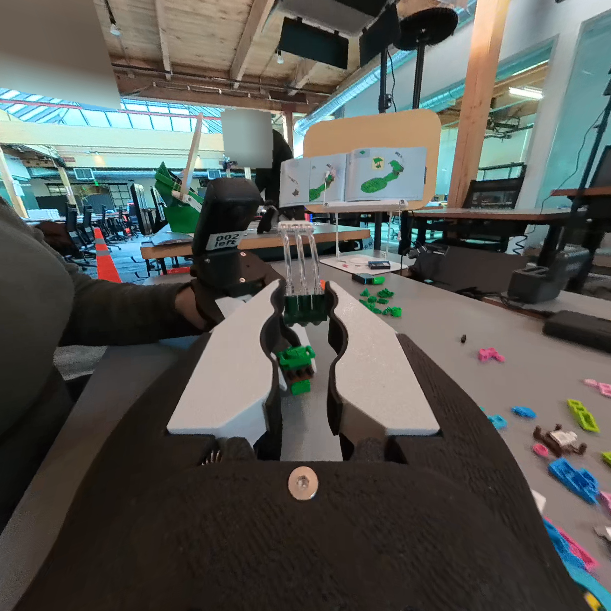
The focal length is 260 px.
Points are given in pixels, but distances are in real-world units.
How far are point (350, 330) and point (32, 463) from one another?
0.284 meters

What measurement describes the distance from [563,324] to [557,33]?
171.84 inches

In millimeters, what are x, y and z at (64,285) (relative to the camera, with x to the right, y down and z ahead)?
(-247, -20, 263)

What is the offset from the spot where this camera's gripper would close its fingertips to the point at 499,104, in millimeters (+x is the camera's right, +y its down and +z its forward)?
(2851, -2940, 3620)

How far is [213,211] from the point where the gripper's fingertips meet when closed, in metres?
0.119

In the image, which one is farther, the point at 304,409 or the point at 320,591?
the point at 304,409

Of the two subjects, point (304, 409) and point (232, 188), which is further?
point (304, 409)

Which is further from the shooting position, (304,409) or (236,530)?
(304,409)

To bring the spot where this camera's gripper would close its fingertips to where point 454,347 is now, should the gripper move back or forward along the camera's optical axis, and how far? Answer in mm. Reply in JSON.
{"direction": "forward", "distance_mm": 164}

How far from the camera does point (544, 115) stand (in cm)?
289.1

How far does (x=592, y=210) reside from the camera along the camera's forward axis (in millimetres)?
1201

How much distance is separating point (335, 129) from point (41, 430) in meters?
0.789

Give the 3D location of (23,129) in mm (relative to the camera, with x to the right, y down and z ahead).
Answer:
(-5266, -3278, 4780)

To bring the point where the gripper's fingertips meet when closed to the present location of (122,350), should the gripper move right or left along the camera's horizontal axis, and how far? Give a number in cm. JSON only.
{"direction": "left", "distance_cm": 24.8}

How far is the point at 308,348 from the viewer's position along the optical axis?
0.710 feet

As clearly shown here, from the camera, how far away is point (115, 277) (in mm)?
2932

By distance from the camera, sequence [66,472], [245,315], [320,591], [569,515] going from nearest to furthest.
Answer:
[320,591], [245,315], [569,515], [66,472]

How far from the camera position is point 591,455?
0.590 ft

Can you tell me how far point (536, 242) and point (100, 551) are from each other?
164.91 inches

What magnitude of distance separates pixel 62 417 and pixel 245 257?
235 millimetres

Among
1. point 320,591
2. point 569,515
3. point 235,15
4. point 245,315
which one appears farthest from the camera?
point 235,15

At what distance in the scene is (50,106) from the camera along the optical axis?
4720 millimetres

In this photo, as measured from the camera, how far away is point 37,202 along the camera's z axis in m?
4.917

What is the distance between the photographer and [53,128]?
491.7 centimetres

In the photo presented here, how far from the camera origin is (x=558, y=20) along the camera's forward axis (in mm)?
2646

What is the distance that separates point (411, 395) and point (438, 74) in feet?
17.724

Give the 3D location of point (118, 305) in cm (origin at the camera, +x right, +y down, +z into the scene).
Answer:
(-24.4, 0.0, 33.5)
